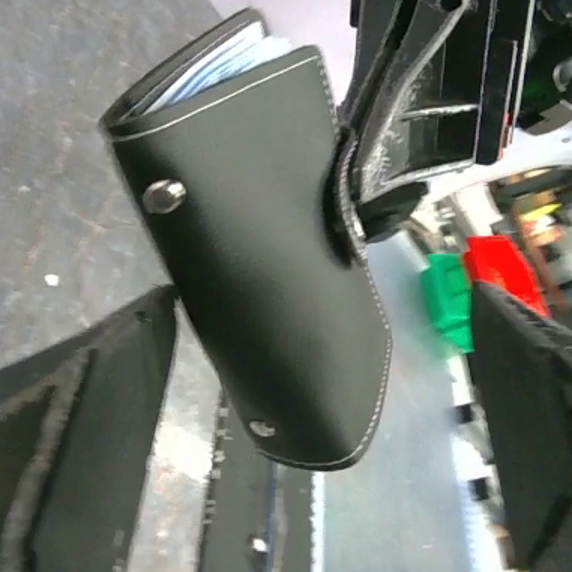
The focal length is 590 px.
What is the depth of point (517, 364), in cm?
10.9
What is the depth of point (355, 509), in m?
0.51
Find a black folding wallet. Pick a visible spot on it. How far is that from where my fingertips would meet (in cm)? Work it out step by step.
Where the fingertips would meet: pixel (320, 297), depth ≈ 14.9 cm
Black folding wallet: pixel (234, 171), depth ≈ 14.0 cm
Forward = object depth - fingertip depth = 14.0 - 14.9 = -0.9 cm
Right of the fingertips ≈ -2.0 cm
Down from the fingertips ≈ -3.1 cm
Total distance = √(forward² + right² + down²) = √((-0.9)² + (-2.0)² + (-3.1)²) = 3.8 cm
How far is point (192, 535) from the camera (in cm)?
34.4
